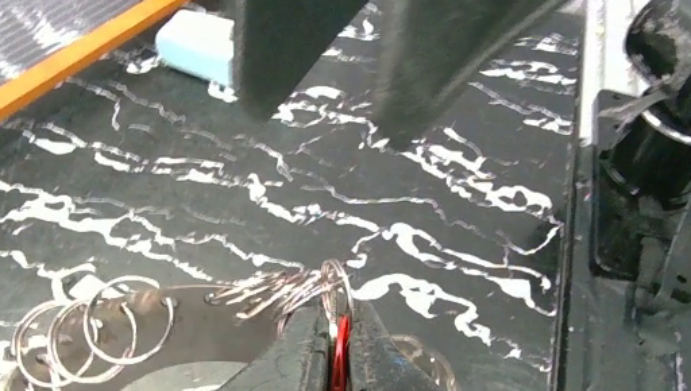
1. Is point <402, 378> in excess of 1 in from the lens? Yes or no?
Yes.
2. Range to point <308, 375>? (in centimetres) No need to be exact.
The estimated depth of point <308, 375> from the camera is 9 cm.
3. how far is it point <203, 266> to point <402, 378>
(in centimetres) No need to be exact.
A straight line from point <203, 266> to point <402, 378> would be 27 cm long.
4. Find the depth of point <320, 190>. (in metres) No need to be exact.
Point <320, 190> has a depth from the camera of 0.39 m.
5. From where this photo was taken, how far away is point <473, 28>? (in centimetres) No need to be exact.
The depth of point <473, 28> is 13 cm.
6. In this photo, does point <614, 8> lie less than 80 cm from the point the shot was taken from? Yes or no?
Yes.
